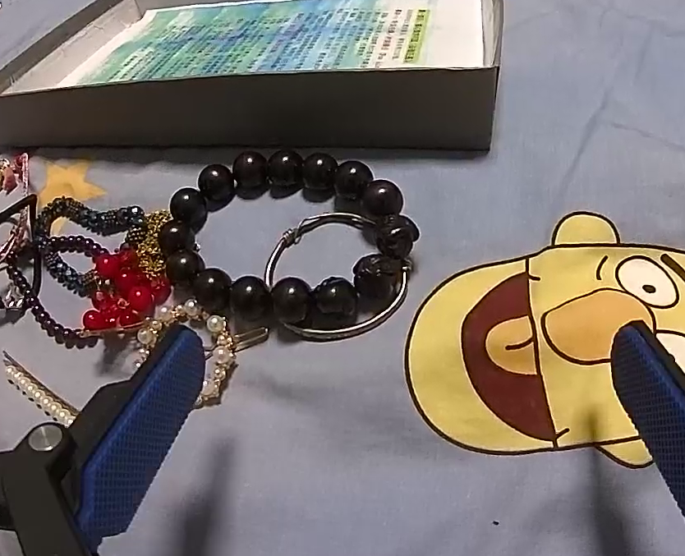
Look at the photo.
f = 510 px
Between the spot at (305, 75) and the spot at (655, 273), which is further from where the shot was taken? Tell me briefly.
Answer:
The more distant is the spot at (305, 75).
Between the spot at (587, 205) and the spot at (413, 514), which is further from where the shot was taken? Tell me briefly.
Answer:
The more distant is the spot at (587, 205).
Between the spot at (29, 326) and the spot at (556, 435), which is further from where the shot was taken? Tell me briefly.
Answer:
The more distant is the spot at (29, 326).
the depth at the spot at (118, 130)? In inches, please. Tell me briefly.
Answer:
Roughly 8.6 inches.
